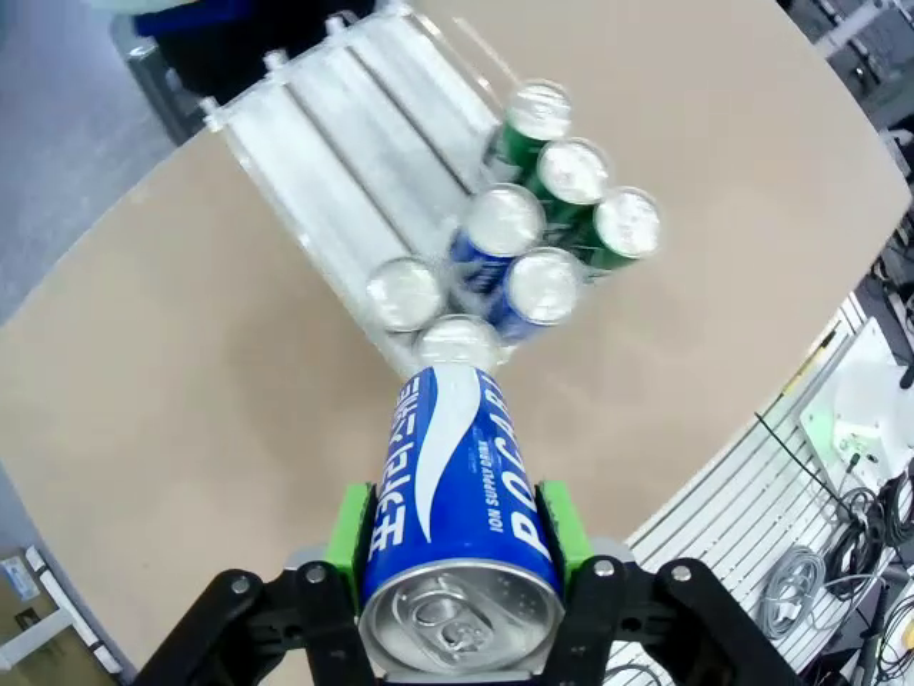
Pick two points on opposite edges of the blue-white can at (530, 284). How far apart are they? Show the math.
True size: about 4.7 cm
Opposite edges: (518, 259), (550, 324)
Size in pixels = sqrt((550 - 518)^2 + (324 - 259)^2) = 72 px
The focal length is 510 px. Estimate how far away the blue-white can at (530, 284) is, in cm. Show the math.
Depth = focal length * true size / size in pixels = 510 * 4.7 / 72 = 33.3 cm
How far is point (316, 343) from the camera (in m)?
0.454
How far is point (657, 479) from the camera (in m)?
0.472
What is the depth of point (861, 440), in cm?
57.9
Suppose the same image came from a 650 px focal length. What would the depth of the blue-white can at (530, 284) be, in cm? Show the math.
Depth = focal length * true size / size in pixels = 650 * 4.7 / 72 = 42.4 cm
